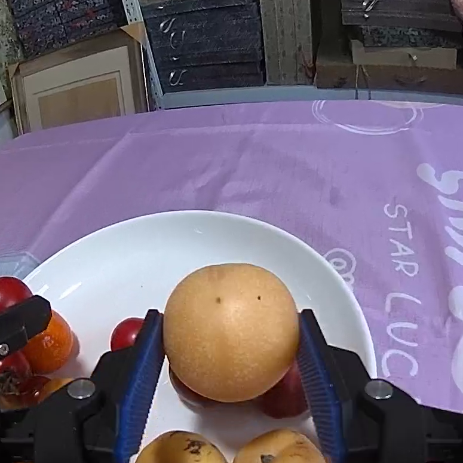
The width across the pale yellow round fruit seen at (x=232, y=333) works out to 0.042 m.
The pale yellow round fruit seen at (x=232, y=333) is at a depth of 0.103 m.
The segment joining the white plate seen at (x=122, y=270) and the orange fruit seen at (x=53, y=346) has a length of 0.087 m.
